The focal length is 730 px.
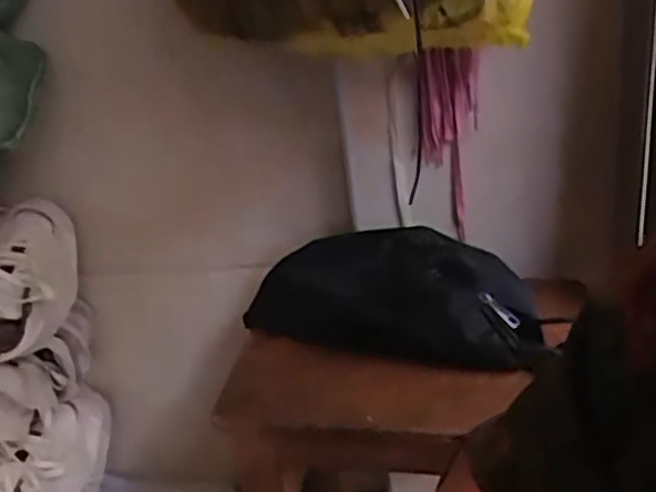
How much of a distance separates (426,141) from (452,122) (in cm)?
3.0

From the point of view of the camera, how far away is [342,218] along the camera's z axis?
1202 mm

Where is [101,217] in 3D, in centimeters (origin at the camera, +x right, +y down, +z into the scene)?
(-31.5, -3.9, 100.6)

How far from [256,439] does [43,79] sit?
479 mm

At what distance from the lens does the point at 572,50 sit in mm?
651

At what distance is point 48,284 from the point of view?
79.7 cm

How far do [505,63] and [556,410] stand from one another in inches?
15.99

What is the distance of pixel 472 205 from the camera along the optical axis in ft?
2.402

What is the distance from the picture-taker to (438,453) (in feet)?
1.959

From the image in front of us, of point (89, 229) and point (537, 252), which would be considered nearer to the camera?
point (537, 252)

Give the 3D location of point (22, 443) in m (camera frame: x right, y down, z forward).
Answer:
(-0.358, 0.232, 0.848)

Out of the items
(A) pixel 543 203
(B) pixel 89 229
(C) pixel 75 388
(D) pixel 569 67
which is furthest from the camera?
(B) pixel 89 229

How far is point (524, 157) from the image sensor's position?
0.700 m

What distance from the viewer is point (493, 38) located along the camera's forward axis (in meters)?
0.559

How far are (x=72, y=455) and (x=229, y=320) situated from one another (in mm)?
251

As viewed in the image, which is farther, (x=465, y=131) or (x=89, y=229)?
(x=89, y=229)

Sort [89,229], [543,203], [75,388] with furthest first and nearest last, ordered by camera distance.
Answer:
[89,229] → [75,388] → [543,203]

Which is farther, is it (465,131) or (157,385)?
(157,385)

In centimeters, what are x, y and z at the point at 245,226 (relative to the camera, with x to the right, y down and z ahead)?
(-12.3, -2.9, 108.0)

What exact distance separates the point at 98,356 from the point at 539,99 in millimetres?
702

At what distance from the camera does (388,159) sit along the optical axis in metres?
0.706

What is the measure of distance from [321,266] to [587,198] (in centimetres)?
27.3

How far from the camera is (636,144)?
0.698 metres
